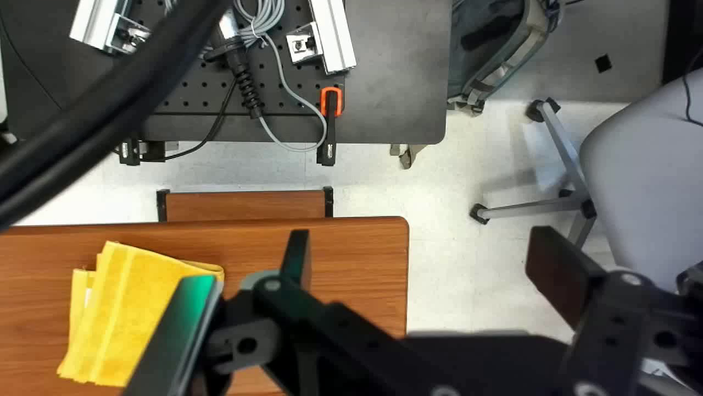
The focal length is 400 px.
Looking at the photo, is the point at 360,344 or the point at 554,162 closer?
the point at 360,344

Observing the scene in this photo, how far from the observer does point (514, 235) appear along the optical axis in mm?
1394

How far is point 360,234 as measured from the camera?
54.8cm

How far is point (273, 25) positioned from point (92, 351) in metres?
0.446

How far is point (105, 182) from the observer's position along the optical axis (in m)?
1.235

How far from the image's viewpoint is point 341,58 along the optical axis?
497mm

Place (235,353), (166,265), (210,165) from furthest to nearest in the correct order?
(210,165) → (166,265) → (235,353)

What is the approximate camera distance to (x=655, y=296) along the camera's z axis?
0.370 ft

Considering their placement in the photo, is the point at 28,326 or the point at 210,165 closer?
the point at 28,326

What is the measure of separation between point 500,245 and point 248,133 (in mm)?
1110

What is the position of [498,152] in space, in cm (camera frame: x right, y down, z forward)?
(48.6, -15.8, 135.1)

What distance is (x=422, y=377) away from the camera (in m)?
0.072

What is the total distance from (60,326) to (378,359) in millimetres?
611

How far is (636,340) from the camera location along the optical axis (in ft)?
0.280

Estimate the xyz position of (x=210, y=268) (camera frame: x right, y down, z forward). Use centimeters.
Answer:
(-18.5, 8.8, 51.8)

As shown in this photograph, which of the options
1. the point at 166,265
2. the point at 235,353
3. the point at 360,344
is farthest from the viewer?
the point at 166,265

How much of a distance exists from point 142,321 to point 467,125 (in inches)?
43.89

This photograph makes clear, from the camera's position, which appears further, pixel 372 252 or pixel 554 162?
pixel 554 162

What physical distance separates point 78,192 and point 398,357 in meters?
1.429

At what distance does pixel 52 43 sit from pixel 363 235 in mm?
445

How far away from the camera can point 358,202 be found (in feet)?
4.344

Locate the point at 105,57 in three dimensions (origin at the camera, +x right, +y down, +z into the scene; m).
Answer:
(-0.301, -0.172, 0.488)

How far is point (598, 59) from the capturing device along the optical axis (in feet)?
4.393
